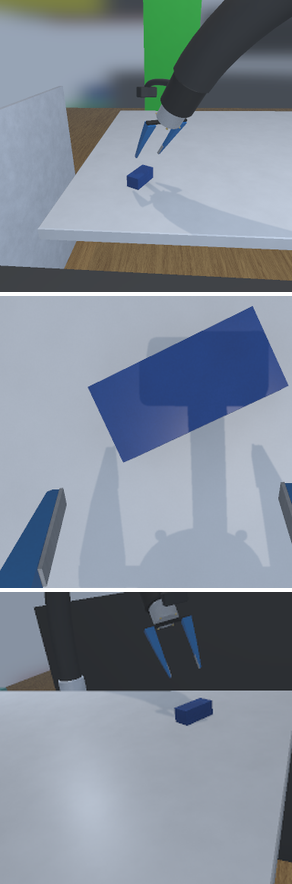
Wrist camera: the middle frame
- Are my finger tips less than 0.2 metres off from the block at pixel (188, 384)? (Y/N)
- Y
